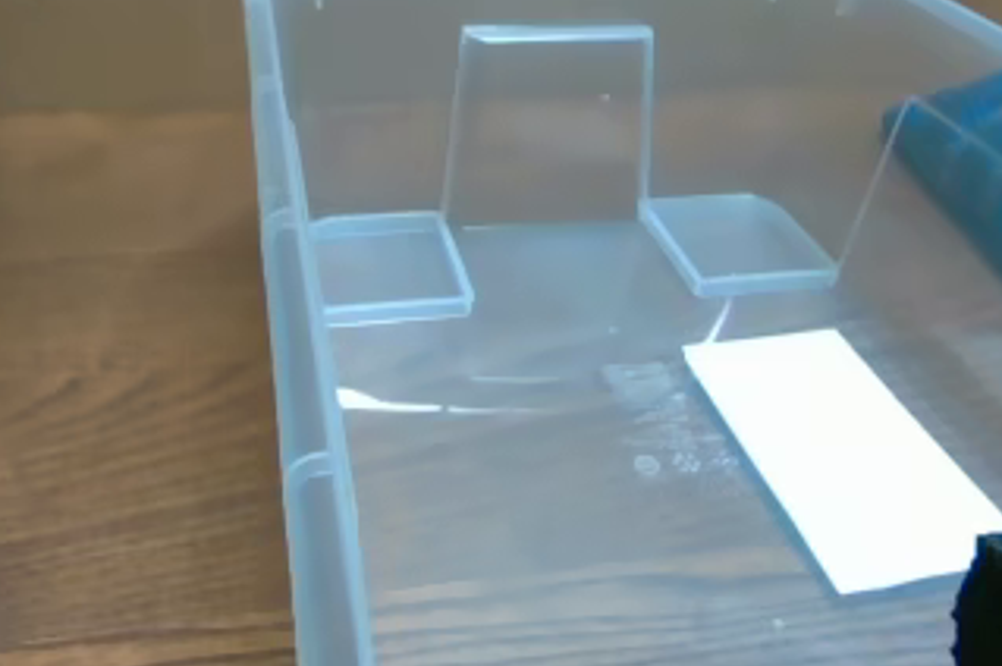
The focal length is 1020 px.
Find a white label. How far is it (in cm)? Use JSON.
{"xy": [887, 510], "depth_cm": 34.0}
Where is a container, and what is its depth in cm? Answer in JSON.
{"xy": [629, 149], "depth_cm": 48.6}
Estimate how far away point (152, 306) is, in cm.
42.5
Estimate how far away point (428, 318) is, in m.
0.421
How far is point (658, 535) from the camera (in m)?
0.327
